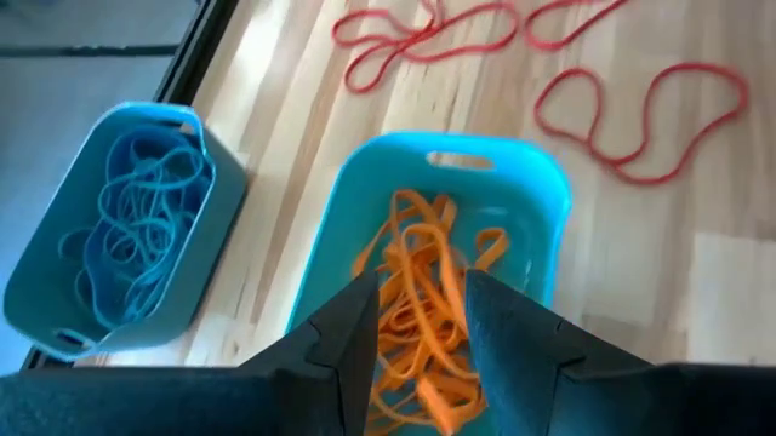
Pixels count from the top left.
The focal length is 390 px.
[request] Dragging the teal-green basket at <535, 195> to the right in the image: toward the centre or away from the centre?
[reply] Away from the centre.
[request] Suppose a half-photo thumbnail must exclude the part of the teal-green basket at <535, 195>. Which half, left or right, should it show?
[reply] Left.
